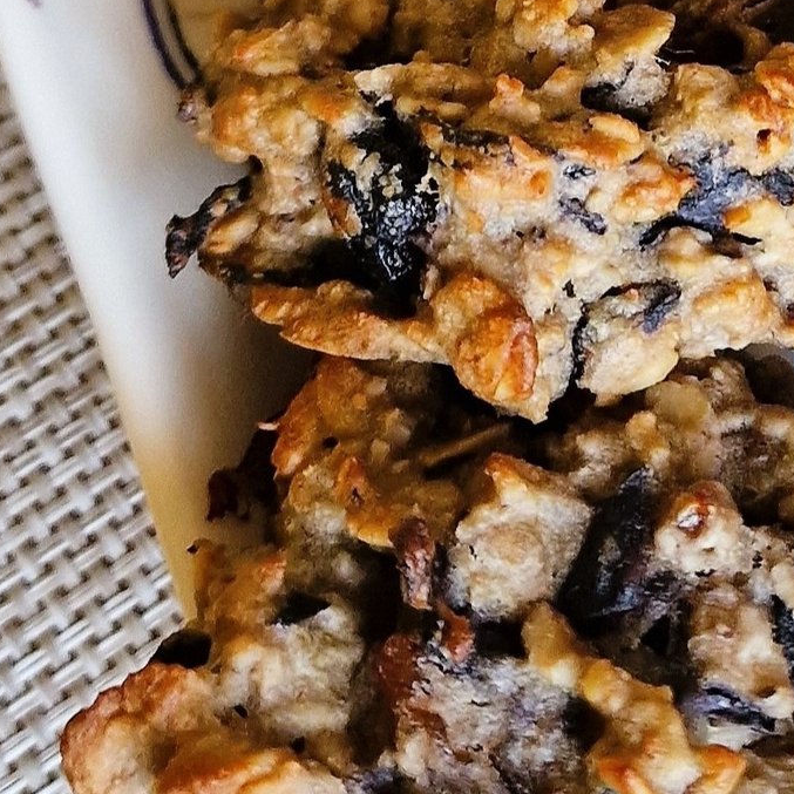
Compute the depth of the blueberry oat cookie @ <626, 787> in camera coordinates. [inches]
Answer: 8.0 inches.
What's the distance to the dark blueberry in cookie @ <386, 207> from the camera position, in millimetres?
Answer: 217 millimetres.
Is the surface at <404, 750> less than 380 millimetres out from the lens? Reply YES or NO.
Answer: YES.
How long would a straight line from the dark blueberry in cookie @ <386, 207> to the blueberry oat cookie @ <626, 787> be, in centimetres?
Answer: 4.4 centimetres.
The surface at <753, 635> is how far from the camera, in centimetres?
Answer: 21.1 centimetres.
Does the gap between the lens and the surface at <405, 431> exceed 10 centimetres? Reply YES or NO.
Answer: YES.
